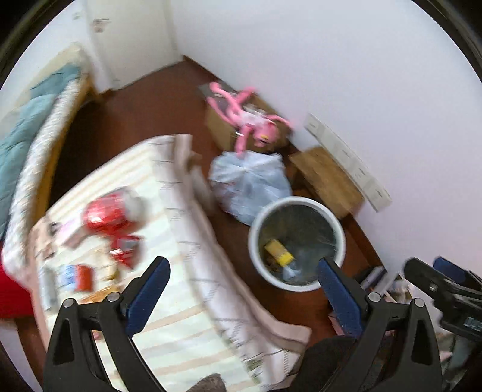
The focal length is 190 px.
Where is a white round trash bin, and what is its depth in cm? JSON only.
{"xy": [302, 223], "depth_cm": 57.4}
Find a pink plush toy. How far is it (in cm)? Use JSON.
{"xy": [258, 123], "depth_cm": 68.3}
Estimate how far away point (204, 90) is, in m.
1.070
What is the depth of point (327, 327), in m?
0.549
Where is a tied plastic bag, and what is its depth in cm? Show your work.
Location: (245, 184)
Opposite edges: (218, 201), (281, 156)
Apparent size = sqrt((281 - 218)**2 + (201 - 156)**2) = 77 px
Physical size ~ 29.7 cm
Distance from the camera = focal length * physical size / apparent size = 190 * 29.7 / 77 = 73.3 cm
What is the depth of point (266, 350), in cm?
22.7
